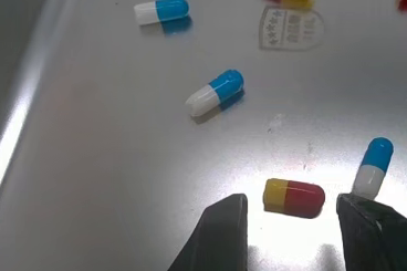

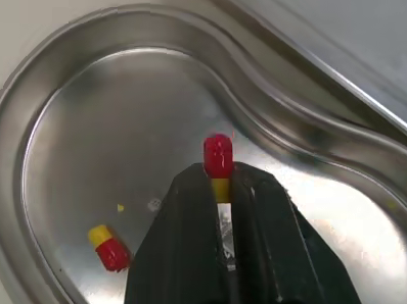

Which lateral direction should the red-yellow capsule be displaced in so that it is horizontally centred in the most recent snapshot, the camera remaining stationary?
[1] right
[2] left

[1] right

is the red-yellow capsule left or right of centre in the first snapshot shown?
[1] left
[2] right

[2] right

